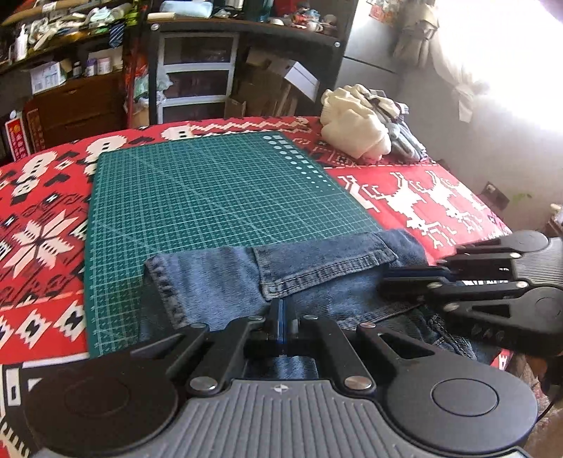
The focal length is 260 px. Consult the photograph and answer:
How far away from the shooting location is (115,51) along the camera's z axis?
80.7 centimetres

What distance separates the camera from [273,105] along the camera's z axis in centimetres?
129.2

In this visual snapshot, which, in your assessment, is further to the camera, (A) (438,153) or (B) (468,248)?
(A) (438,153)

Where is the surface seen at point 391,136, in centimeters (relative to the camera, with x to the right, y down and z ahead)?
(20.9, -20.6, 43.5)

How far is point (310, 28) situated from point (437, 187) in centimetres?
120.0

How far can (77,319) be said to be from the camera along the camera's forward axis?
0.147 metres

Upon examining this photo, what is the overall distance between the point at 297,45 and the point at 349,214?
1400 millimetres

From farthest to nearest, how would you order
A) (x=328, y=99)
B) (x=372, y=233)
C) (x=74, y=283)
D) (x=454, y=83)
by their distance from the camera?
1. (x=454, y=83)
2. (x=328, y=99)
3. (x=372, y=233)
4. (x=74, y=283)

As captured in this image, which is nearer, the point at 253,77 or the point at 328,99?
the point at 328,99

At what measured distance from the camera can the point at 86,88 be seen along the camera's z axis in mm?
820

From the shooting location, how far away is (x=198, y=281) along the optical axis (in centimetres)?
17.3

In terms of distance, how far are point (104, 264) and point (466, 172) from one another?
5.464ft

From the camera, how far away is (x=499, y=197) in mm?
1059

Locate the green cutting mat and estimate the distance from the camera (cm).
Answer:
(218, 190), 28.1 cm

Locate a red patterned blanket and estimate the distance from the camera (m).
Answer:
(422,190), 0.385 m

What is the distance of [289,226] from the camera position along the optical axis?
0.259m

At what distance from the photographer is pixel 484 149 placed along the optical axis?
3.486 feet

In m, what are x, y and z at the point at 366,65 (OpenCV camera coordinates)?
(0.500, -1.060, 1.211)

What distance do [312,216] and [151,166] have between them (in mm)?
211
